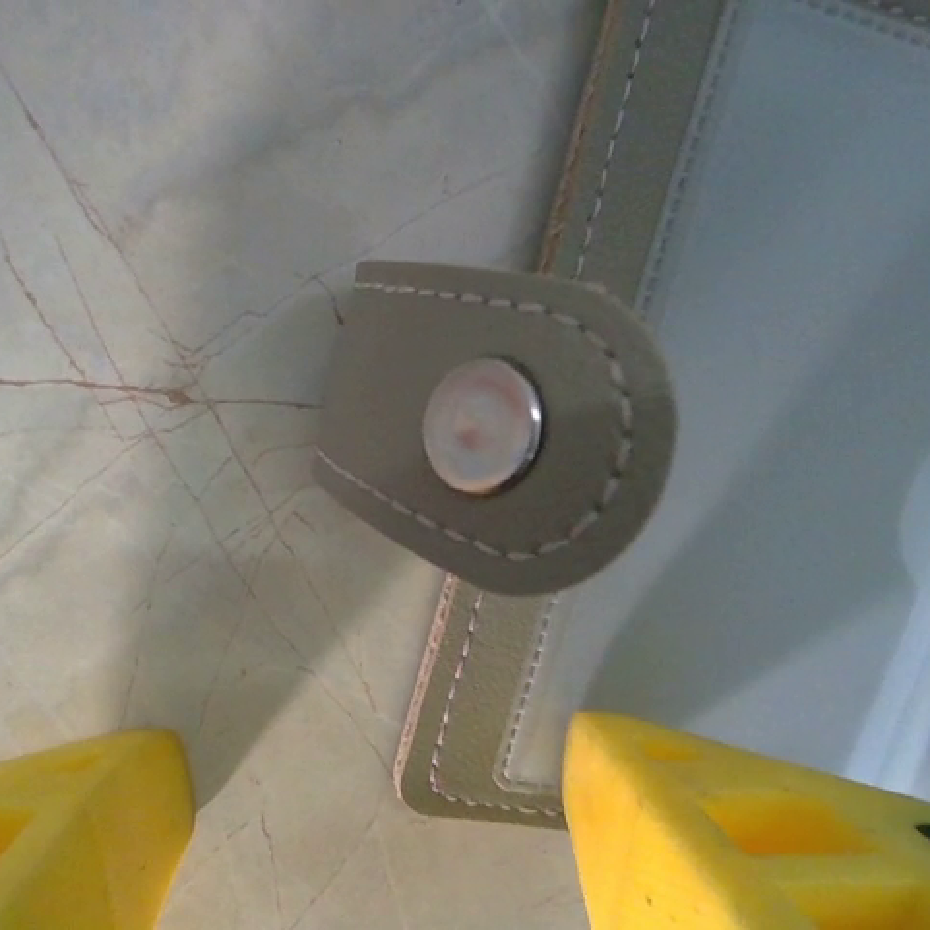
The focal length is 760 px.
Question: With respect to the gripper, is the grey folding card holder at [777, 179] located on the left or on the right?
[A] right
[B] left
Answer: [A] right

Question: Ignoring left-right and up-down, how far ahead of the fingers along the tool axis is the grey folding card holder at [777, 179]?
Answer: 1.9 cm.

